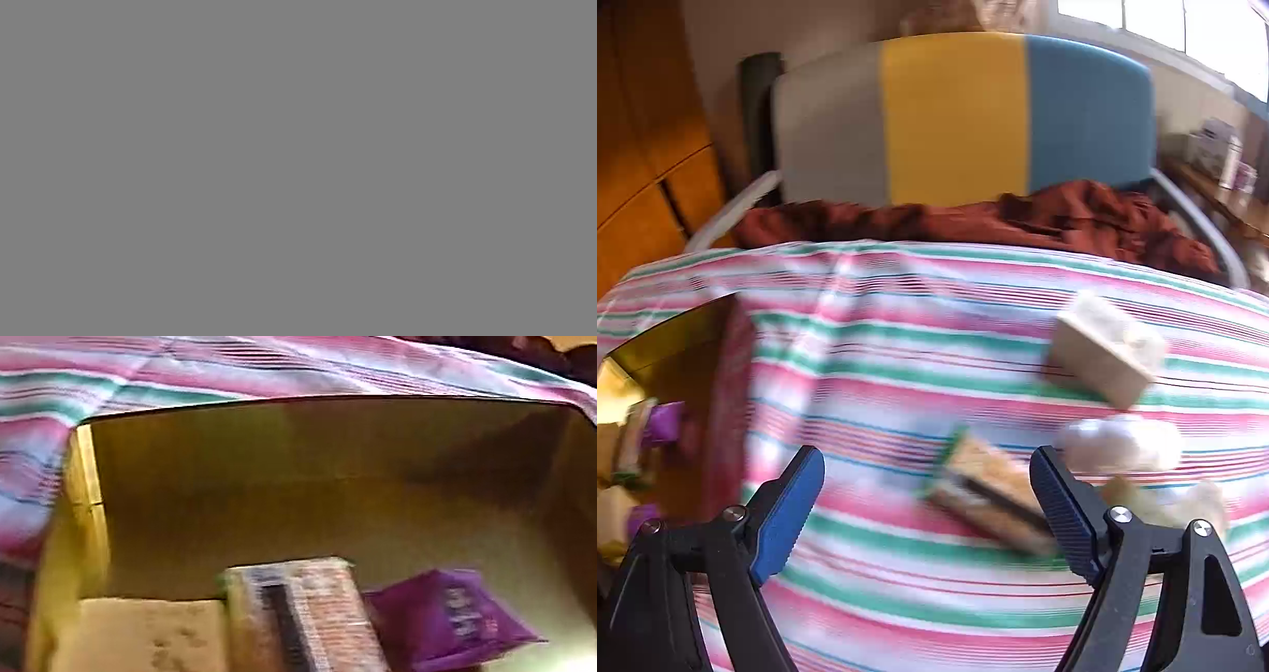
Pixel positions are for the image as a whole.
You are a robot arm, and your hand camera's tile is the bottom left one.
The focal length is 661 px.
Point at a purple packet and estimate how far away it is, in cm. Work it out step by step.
Location: (449, 621)
Edge pixels: (434, 570), (471, 667)
Span in pixels = sqrt((471 - 434)^2 + (667 - 570)^2) = 104 px
True span ≈ 4.2 cm
Depth = focal length * true span / span in pixels = 661 * 4.2 / 104 = 26.7 cm
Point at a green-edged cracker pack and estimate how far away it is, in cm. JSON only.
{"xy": [321, 671], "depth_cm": 23.7}
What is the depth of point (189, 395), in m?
0.416
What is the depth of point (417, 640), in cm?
25.9
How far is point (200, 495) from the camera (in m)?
0.341
